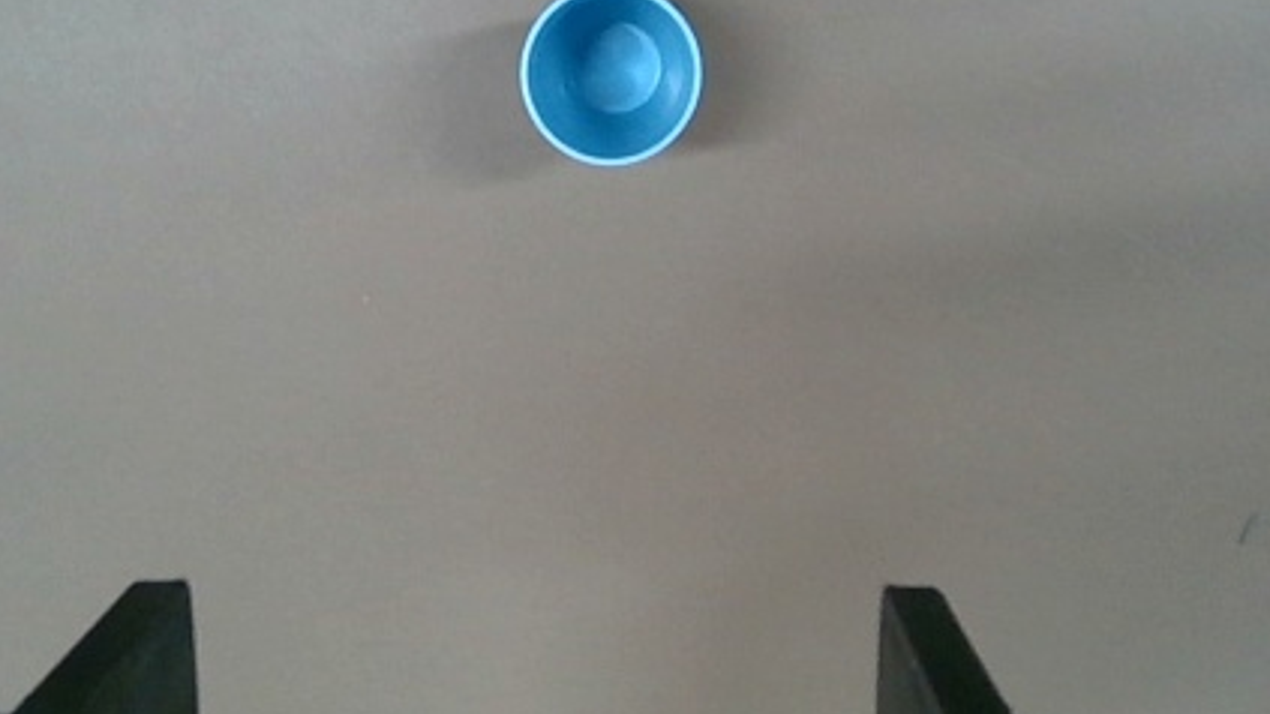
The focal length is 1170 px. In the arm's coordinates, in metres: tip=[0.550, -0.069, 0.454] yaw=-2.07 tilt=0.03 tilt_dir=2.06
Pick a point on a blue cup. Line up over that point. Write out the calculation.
Blue cup: at (610, 55)
Going straight down, the gripper lands at: (607, 236)
Gap right in the picture ≈ 0.004 m
Gap up in the picture ≈ 0.093 m
Picture right, in the arm's axes = (cos(yaw), sin(yaw)) = (cos(-2.07), sin(-2.07)) = (-0.479, -0.878)
Picture up, in the arm's axes = (-sin(yaw), cos(yaw)) = (0.878, -0.479)
Move = gap right · picture right + gap up · picture up = 0.004 · (-0.479, -0.878) + 0.093 · (0.878, -0.479) = (0.080, -0.048) m
Goal = tip + move = (0.550, -0.069) + (0.080, -0.048) = (0.630, -0.117) m
Distance to move = √(0.080² + (-0.048)²) = 0.093 m
Lined up to begin with (within 0.02 m)? 0.093 ≥ 0.02, so no
